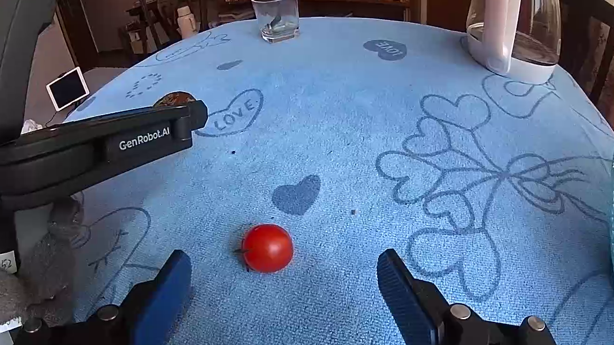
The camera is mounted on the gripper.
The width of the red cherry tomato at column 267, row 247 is 28 mm.
